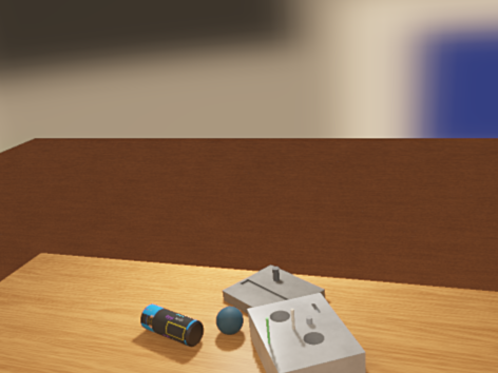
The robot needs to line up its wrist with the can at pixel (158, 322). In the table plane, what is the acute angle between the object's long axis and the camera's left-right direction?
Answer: approximately 36°
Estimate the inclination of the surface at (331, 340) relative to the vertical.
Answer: approximately 90°
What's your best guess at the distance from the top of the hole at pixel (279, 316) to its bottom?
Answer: approximately 2.0 centimeters
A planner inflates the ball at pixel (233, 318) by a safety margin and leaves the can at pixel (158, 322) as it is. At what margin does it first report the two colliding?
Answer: approximately 2.5 centimeters
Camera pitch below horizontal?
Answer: approximately 20°
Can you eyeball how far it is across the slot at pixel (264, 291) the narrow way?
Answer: approximately 2.6 centimeters
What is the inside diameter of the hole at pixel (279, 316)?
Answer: approximately 4.0 centimeters
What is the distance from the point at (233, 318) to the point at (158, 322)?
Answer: approximately 15.1 centimeters
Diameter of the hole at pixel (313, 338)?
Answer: approximately 3.8 centimeters
